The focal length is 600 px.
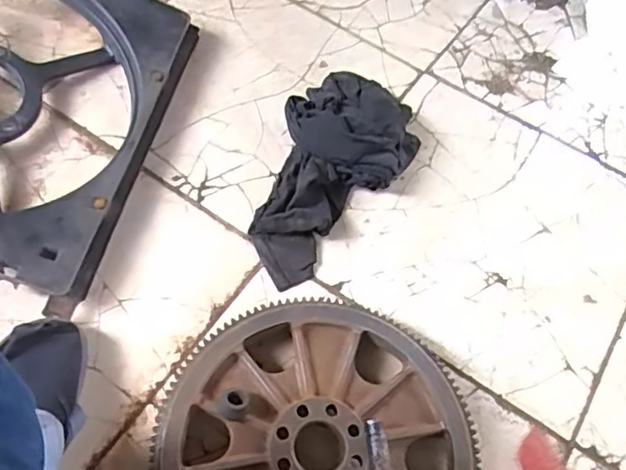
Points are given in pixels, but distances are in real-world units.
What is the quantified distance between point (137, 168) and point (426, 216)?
383mm

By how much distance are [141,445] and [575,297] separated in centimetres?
53.5

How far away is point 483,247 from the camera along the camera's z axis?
2.535 ft

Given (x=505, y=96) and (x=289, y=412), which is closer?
(x=289, y=412)

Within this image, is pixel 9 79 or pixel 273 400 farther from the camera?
pixel 9 79

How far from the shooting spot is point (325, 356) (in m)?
0.64

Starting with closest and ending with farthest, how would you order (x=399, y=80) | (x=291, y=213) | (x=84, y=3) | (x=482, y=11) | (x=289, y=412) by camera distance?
(x=289, y=412)
(x=291, y=213)
(x=84, y=3)
(x=399, y=80)
(x=482, y=11)

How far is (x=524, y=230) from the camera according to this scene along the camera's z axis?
0.79 m

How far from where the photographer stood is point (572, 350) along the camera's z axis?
708 millimetres

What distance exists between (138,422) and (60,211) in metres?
0.26

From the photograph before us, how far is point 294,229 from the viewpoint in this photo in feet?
2.42

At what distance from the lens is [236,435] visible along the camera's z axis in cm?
59.7

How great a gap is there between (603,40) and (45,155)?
2.876 ft

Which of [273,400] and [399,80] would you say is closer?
[273,400]

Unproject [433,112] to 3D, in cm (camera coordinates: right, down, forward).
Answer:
(17.9, -18.2, 89.0)

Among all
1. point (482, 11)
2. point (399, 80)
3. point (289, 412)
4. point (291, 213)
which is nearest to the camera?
point (289, 412)

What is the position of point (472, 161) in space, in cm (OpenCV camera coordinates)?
(22.6, -10.4, 85.2)

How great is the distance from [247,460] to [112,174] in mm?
376

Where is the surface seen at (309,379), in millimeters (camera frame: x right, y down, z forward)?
(-4, 151, 627)

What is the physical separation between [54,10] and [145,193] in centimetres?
36.2

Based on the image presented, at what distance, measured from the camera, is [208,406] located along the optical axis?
60.5 cm

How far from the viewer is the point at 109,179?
2.402ft

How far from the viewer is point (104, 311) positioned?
2.253ft
